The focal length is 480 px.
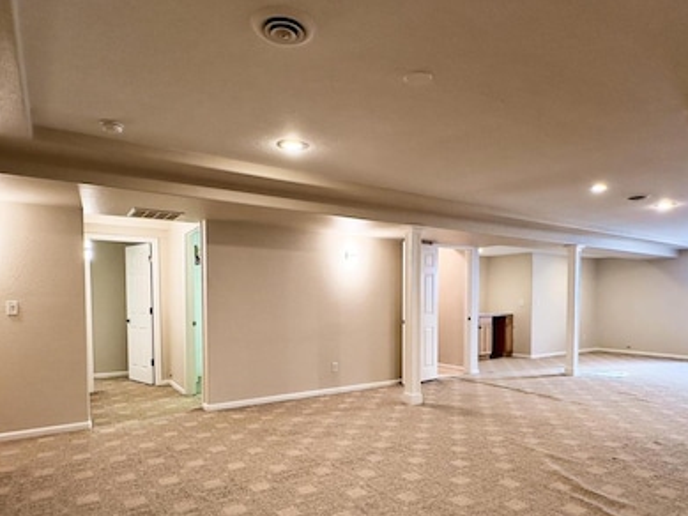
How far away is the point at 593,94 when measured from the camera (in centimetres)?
264

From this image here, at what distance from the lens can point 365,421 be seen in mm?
4772

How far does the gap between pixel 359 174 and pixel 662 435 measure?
3.63m

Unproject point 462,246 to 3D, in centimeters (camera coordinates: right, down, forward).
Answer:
(190, -14, 760)

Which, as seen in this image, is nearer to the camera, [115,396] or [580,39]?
[580,39]

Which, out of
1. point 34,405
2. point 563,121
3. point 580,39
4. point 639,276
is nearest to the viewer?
point 580,39

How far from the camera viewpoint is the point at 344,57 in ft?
7.67

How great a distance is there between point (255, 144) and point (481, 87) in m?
1.68

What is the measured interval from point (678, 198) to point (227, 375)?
5.31 metres

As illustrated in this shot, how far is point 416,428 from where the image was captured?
14.7ft

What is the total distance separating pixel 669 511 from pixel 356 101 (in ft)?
9.82

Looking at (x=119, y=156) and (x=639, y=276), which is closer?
(x=119, y=156)

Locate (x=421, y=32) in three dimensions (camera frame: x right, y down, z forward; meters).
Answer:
(0.33, -0.91, 2.11)

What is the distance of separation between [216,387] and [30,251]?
2148 millimetres

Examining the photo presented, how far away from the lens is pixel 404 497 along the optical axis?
2.88m

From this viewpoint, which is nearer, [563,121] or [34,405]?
[563,121]

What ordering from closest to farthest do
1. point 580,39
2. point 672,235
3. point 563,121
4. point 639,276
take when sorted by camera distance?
1. point 580,39
2. point 563,121
3. point 672,235
4. point 639,276

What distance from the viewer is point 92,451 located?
3980mm

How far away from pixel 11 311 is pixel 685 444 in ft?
19.7

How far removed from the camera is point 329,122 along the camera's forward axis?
3145 millimetres

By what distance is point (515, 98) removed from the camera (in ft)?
8.93

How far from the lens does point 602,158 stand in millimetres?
3753

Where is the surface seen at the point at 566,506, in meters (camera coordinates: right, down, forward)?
(1.36, 1.51, 2.67)
